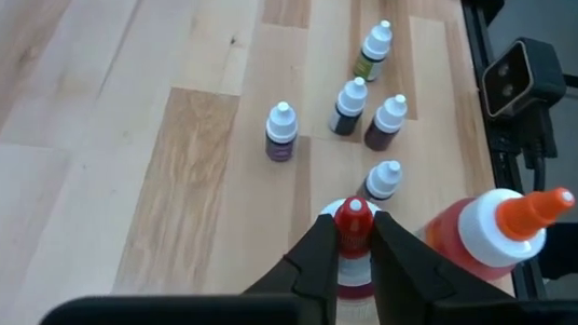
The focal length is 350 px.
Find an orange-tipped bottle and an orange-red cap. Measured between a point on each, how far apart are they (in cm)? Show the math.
Orange-tipped bottle: at (486, 233), depth ≈ 12.4 cm
Orange-red cap: at (527, 214), depth ≈ 11.3 cm
Gap in the image plane ≈ 1.2 cm
Depth gap = 12.4 - 11.3 = 1.1 cm
Straight-line distance = √(gap in the image plane² + depth gap²) = √(1.2² + 1.1²) = 1.6 cm
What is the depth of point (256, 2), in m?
0.284
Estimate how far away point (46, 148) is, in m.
0.209
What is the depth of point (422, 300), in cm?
6.1
